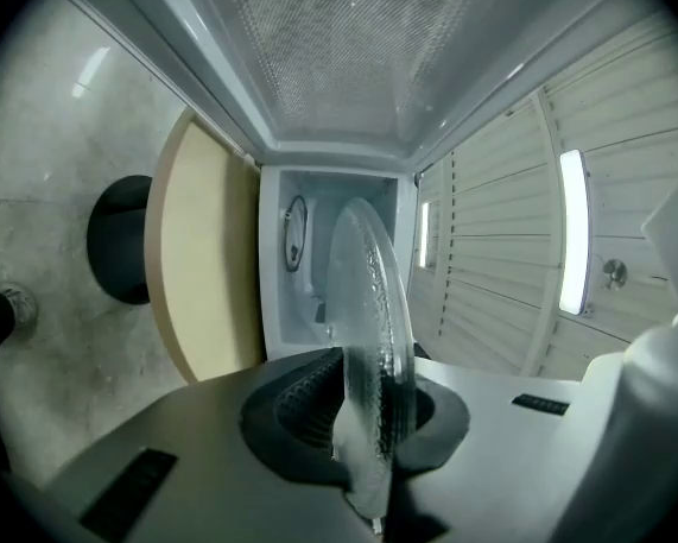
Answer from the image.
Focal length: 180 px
- Along the viewing direction, how far away is the spot at pixel (x=416, y=300)? A rough figure will do.
- Approximately 4.4 m.
- camera to the spot at pixel (x=463, y=314) distance pls
A rough figure will do.
- Approximately 2.6 m.
- how far away is the spot at pixel (x=464, y=207) from the spot at pixel (x=463, y=314)
A rough figure will do.
- Approximately 1.8 m.
- Judging by depth only, is the spot at pixel (x=424, y=296) nearer to the viewer than the spot at pixel (x=480, y=348)?
- No.
- What's the z-distance of the spot at pixel (x=489, y=204) from the camera? A rough figure will do.
- Approximately 2.0 m.
- whats closer to the camera the spot at pixel (x=449, y=294) or the spot at pixel (x=464, y=207)
- The spot at pixel (x=464, y=207).
- Estimate the true distance between the spot at pixel (x=480, y=348) and the spot at pixel (x=416, y=300). A rough figure will do.
- Approximately 2.3 m.
